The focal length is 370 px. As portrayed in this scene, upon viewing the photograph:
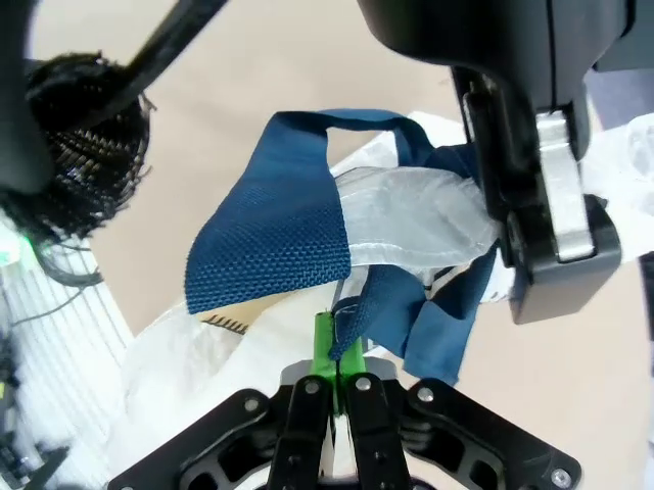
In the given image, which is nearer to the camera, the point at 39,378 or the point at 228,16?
the point at 228,16

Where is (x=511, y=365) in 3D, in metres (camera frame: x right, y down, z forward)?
(0.200, 0.115, 0.345)

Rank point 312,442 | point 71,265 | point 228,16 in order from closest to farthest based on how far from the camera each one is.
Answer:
point 312,442 → point 228,16 → point 71,265

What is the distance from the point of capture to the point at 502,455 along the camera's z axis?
7.2cm

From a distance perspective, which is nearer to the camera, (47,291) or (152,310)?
(152,310)

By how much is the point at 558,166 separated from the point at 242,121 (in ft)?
0.915

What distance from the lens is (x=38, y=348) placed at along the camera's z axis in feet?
1.608

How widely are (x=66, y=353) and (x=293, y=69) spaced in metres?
0.540

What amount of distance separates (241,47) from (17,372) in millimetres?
664

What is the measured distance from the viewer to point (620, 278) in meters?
0.332

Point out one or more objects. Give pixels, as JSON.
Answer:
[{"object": "navy strap handle", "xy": [275, 240]}]

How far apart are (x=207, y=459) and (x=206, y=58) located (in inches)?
12.97

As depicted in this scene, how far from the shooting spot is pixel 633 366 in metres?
0.329

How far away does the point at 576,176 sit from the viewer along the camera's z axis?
7.9 centimetres

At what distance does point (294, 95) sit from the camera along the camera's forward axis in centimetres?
30.3

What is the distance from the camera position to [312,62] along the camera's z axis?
0.299m

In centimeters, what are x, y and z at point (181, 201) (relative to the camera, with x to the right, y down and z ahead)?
(-12.6, -5.0, 32.0)

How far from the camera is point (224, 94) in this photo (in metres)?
0.305
